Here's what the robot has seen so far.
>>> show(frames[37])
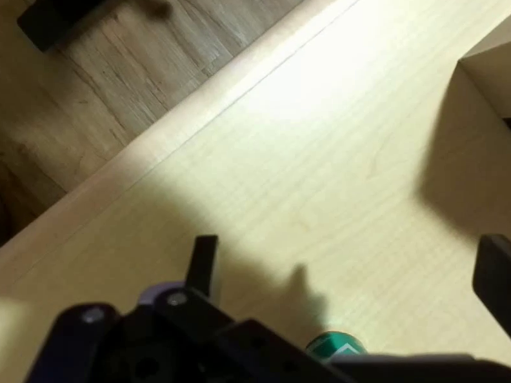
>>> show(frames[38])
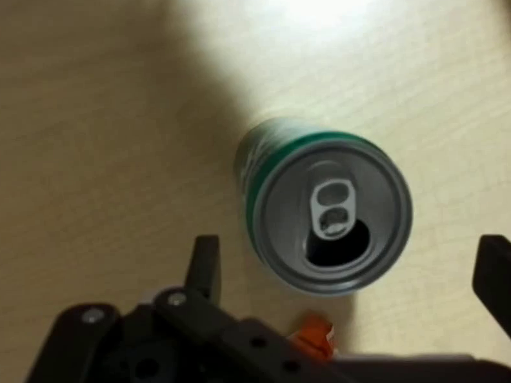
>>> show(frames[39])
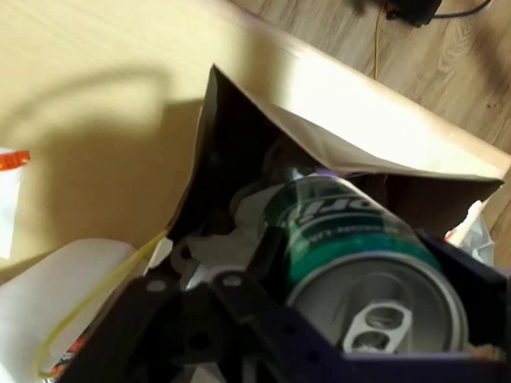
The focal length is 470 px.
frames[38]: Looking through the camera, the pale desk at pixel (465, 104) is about 25.6 centimetres away.
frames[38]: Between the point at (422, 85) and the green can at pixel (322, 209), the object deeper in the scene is the point at (422, 85).
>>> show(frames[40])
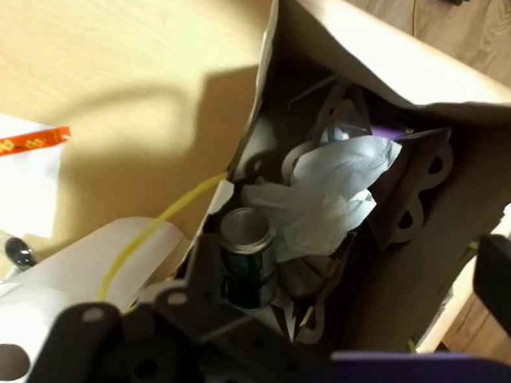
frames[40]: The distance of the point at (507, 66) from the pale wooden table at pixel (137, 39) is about 113.5 centimetres.
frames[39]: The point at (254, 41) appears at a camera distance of 65.4 centimetres.
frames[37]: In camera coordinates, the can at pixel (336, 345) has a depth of 35.4 centimetres.
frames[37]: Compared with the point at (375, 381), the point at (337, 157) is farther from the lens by 26.5 centimetres.
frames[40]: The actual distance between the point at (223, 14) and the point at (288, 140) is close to 18.7 centimetres.
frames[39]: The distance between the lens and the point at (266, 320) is 9.8 centimetres.
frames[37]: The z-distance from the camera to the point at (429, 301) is 37.3 centimetres.
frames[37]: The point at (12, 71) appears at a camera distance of 104.7 centimetres.
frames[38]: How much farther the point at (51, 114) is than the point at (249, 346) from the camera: 14.9 centimetres.
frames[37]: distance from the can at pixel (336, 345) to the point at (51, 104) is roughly 92.7 centimetres
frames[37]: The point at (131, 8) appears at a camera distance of 105.5 centimetres.
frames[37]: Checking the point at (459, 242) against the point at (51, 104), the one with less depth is the point at (459, 242).
